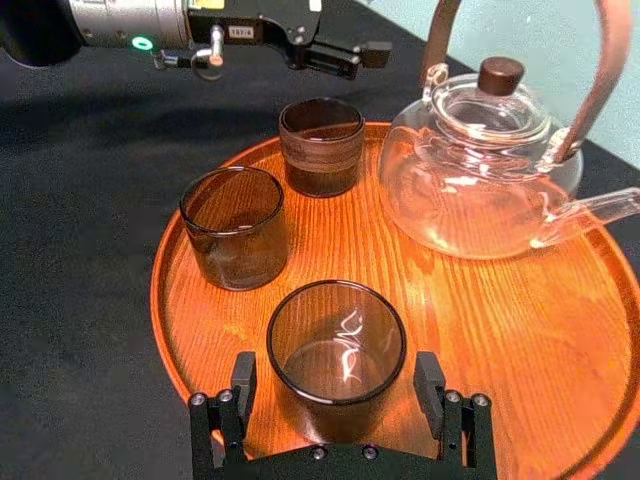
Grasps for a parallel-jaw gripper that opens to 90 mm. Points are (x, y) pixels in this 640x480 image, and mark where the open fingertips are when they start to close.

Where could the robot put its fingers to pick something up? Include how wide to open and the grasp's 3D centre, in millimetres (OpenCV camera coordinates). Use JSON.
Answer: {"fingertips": [[270, 149], [374, 148]], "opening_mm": 90, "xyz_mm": [0, -84, 341]}

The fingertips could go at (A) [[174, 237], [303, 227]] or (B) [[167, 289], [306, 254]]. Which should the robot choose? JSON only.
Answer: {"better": "A", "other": "slips"}

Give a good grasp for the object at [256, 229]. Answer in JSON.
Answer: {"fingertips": [[174, 243], [301, 216]]}

